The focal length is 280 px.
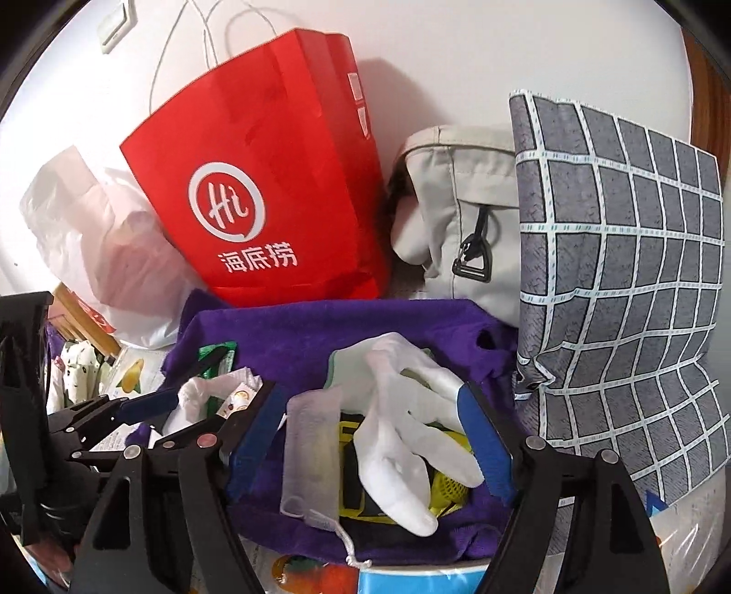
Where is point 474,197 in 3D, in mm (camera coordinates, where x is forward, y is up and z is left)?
(190, 85, -78)

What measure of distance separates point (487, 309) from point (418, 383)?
10.1cm

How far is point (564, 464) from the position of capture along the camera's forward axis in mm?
61

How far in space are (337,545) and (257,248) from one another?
0.834 ft

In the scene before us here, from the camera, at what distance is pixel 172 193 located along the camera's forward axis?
20.8 centimetres

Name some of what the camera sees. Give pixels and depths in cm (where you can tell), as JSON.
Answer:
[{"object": "red paper bag", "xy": [274, 192], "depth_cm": 20.2}, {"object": "checked cushion", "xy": [621, 284]}, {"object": "purple towel", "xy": [320, 329], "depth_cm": 28.1}, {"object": "white glove", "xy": [398, 433], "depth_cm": 14.8}, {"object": "grey fabric bag", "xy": [466, 214], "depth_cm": 20.8}, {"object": "translucent pouch", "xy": [315, 448], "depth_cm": 18.4}]

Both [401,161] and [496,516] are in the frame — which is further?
[401,161]

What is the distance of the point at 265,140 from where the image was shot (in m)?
0.169

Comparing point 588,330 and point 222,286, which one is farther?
point 222,286

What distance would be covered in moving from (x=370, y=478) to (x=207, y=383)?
0.187 m

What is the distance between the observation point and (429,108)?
235 millimetres

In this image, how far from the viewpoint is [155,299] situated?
0.930 ft

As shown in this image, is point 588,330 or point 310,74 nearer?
point 310,74

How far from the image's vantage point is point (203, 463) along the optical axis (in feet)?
0.188

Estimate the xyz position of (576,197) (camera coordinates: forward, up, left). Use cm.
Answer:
(12.0, 6.5, -11.7)

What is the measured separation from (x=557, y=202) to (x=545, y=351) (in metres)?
0.099

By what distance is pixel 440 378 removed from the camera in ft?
0.603

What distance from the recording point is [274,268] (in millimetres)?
267
